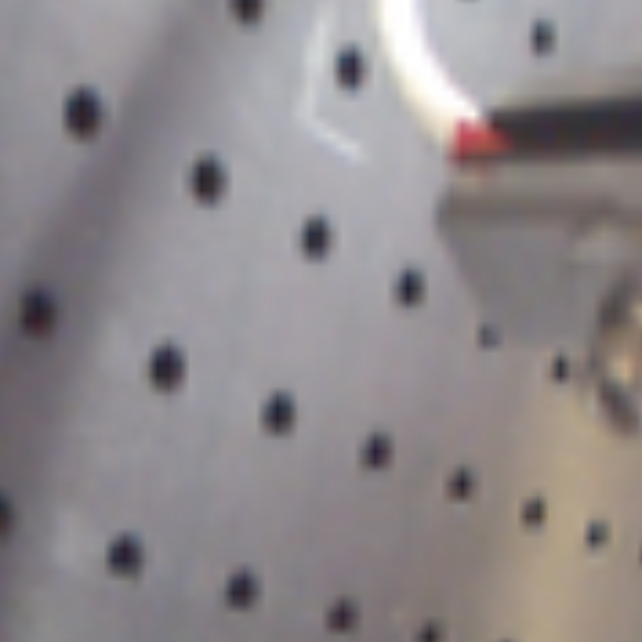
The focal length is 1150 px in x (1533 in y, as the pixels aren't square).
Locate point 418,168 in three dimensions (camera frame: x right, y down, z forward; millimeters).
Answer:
(20, -23, 232)

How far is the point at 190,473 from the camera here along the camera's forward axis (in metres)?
0.203

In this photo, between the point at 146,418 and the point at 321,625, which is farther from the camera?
the point at 321,625

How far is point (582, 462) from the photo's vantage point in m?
0.273

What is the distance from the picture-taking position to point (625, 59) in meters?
0.274

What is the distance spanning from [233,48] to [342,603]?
87 mm

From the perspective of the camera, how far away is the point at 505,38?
246 mm

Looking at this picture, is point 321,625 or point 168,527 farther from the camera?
point 321,625

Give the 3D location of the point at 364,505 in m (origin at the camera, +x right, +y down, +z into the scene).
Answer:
(0.009, 0.028, 0.229)

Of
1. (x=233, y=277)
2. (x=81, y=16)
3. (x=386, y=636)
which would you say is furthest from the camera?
(x=386, y=636)

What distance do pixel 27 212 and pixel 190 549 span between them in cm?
5.6

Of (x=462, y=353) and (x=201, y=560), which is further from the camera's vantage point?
(x=462, y=353)

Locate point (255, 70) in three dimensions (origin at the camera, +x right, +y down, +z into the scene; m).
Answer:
(-0.012, -0.034, 0.205)

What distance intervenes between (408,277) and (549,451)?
0.174 feet

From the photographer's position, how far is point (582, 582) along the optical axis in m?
0.277

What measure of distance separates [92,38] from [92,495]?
0.058m

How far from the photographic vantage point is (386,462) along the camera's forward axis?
0.766ft

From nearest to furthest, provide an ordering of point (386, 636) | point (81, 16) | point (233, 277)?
1. point (81, 16)
2. point (233, 277)
3. point (386, 636)

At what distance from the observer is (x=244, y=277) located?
207 millimetres

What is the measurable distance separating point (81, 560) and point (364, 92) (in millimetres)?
87

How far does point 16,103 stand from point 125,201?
0.077 feet

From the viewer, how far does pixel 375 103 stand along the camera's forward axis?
0.732ft

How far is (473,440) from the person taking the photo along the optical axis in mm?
248
